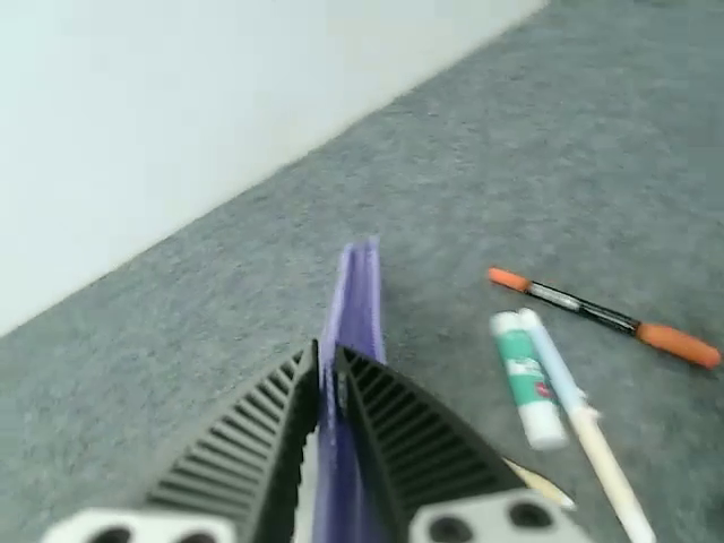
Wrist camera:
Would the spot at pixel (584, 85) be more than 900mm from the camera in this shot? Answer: nope
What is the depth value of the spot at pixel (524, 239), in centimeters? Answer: 37.2cm from the camera.
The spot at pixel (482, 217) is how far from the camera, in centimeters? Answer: 39.1cm from the camera.
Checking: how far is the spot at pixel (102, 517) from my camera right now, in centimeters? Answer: It's roughly 7.2cm from the lens.
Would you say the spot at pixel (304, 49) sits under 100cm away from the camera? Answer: yep
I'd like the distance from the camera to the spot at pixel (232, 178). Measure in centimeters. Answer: It's 46.7cm away.
